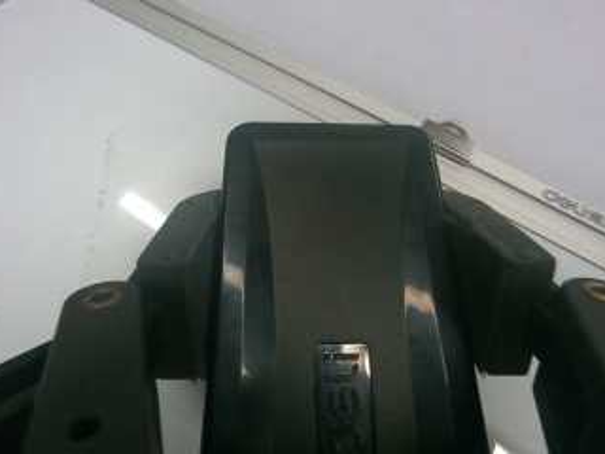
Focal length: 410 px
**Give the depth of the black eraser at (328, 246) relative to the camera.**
80mm

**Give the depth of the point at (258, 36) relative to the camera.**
157mm

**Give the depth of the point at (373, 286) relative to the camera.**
76mm

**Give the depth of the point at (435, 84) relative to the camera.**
155mm

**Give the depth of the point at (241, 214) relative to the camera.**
85mm

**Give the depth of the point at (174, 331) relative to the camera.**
69mm

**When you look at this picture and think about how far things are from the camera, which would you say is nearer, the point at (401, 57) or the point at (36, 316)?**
the point at (36, 316)

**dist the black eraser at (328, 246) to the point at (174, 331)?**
32mm

